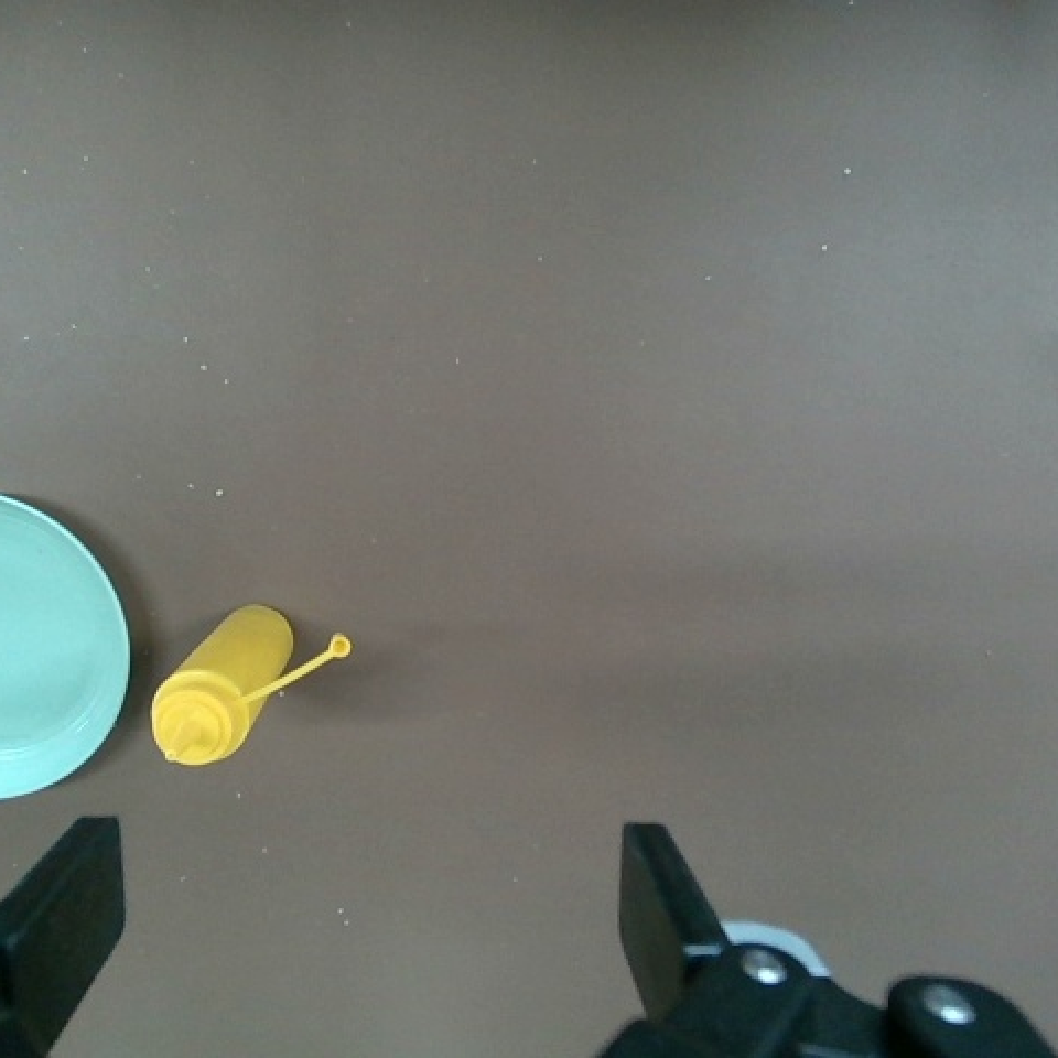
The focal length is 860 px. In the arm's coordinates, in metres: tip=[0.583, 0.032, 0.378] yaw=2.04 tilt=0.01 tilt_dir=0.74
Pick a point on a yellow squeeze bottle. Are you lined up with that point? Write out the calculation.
Yellow squeeze bottle: at (206, 706)
Where the gripper would land: (411, 552)
Offset right in the picture ≈ -0.095 m
Offset up in the picture ≈ -0.052 m
Picture right, in the arm's axes = (cos(yaw), sin(yaw)) = (cos(2.04), sin(2.04)) = (-0.452, 0.892)
Picture up, in the arm's axes = (-sin(yaw), cos(yaw)) = (-0.892, -0.452)
Move = offset right × picture right + offset up × picture up = -0.095 × (-0.452, 0.892) + (-0.052) × (-0.892, -0.452) = (0.089, -0.061) m
New position = tip + move = (0.583, 0.032) + (0.089, -0.061) = (0.672, -0.029) m
Distance to move = √(0.089² + (-0.061)²) = 0.108 m
Lined up (within 0.02 m)? 0.108 ≥ 0.02, so no
